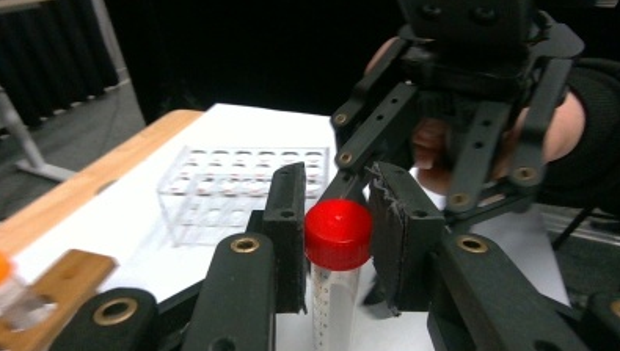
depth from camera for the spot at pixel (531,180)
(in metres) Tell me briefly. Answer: It's 0.123 m away.
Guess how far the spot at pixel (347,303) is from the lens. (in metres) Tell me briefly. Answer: 0.100 m, roughly.
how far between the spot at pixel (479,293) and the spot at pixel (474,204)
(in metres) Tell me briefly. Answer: I'd say 0.071 m.
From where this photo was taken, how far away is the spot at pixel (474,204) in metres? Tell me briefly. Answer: The camera is 0.120 m from the spot at pixel (474,204).
